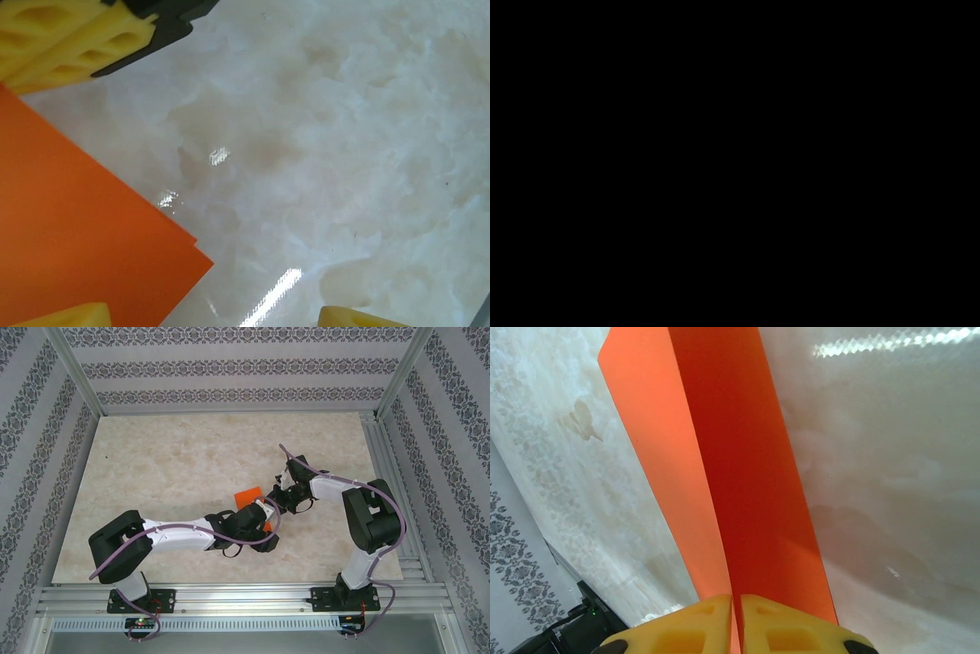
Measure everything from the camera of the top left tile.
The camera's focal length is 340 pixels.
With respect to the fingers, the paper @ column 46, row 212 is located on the left.
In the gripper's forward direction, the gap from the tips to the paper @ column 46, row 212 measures 0.045 metres.
